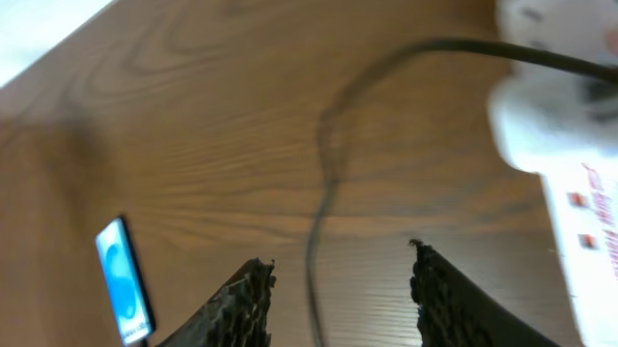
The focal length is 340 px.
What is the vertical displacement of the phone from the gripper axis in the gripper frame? 28.3 centimeters down
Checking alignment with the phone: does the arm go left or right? left
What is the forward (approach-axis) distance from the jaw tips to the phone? 23.5 centimeters
